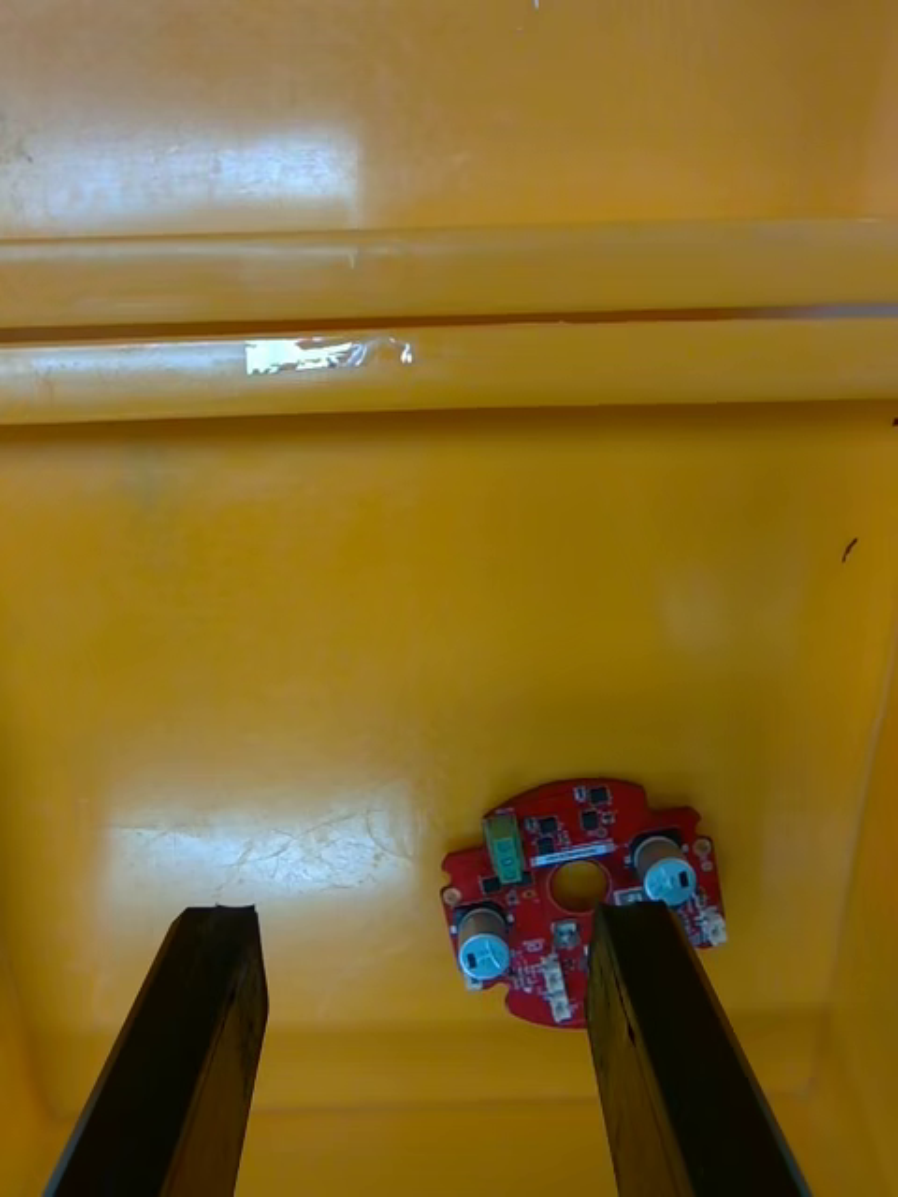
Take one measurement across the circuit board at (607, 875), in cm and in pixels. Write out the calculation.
Actual span ≈ 9.1 cm
Edges: (460, 965), (699, 819)
Span in pixels = √((699 − 460)² + (965 − 819)²) = 280 px
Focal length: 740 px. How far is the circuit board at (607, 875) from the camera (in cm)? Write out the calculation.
Depth = focal length × actual span / span in pixels = 740 × 9.1 / 280 = 24.1 cm
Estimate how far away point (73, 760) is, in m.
0.237
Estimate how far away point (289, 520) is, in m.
0.213
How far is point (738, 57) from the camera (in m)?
0.178
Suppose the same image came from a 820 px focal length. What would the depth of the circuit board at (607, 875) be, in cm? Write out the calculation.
Depth = focal length × actual span / span in pixels = 820 × 9.1 / 280 = 26.6 cm
